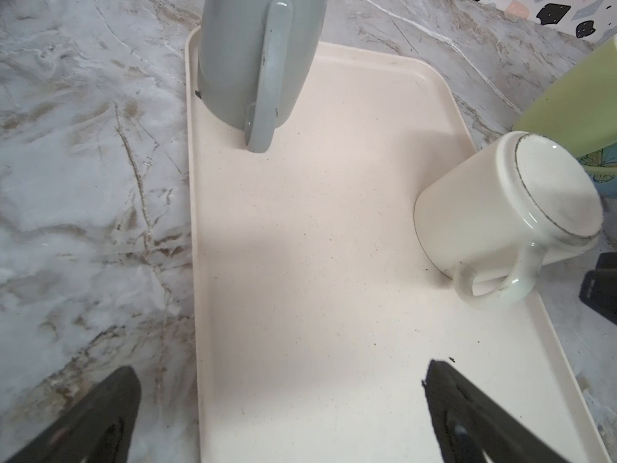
- depth of the white mug at pixel (509, 214): 7 inches
- finger alignment to the grey mug at pixel (265, 5): left 0 inches / up 4 inches
- left/right shift for the white mug at pixel (509, 214): right 5 inches
- left or right the handle at pixel (259, 126): left
